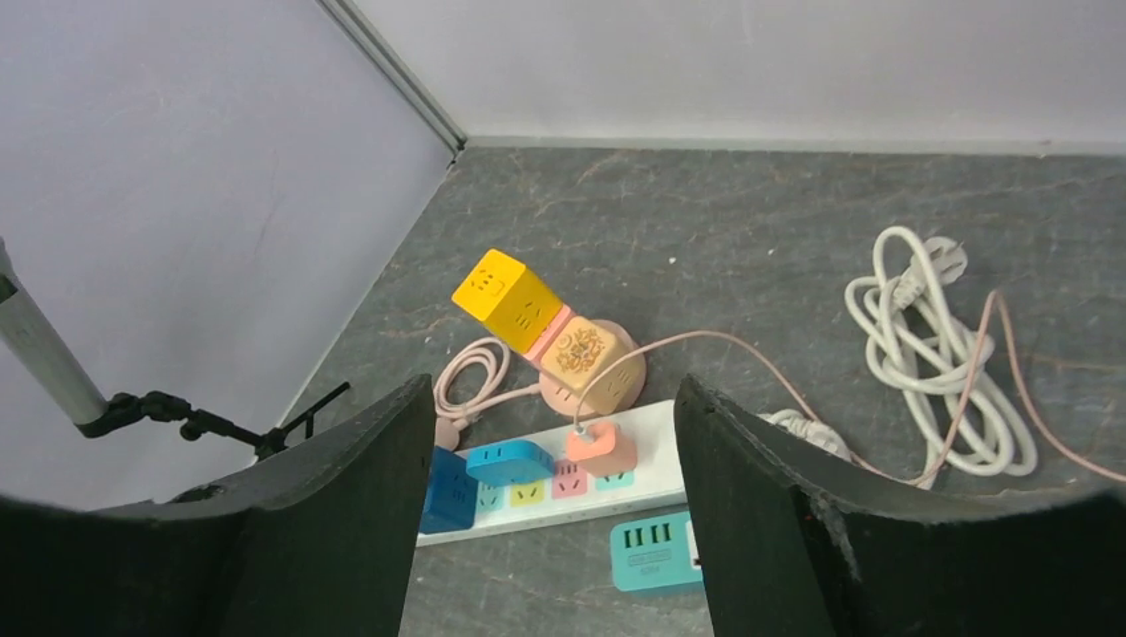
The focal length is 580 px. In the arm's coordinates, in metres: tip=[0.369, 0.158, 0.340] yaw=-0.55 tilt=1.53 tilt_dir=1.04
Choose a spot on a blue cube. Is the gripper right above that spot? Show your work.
Blue cube: at (506, 463)
Where the gripper would land: (797, 602)
Error right in the image ~ -0.186 m
Error up in the image ~ 0.106 m
Image right, in the arm's axes = (cos(yaw), sin(yaw)) = (cos(-0.55), sin(-0.55)) = (0.853, -0.523)
Image up, in the arm's axes = (-sin(yaw), cos(yaw)) = (0.523, 0.853)
Move = error right * image right + error up * image up = -0.186 * (0.853, -0.523) + 0.106 * (0.523, 0.853) = (-0.103, 0.188) m
Target = tip + move = (0.369, 0.158) + (-0.103, 0.188) = (0.266, 0.346) m
Distance to move = sqrt((-0.103)**2 + 0.188**2) = 0.214 m
Lined up (within 0.02 m)? 0.214 >= 0.02, so no
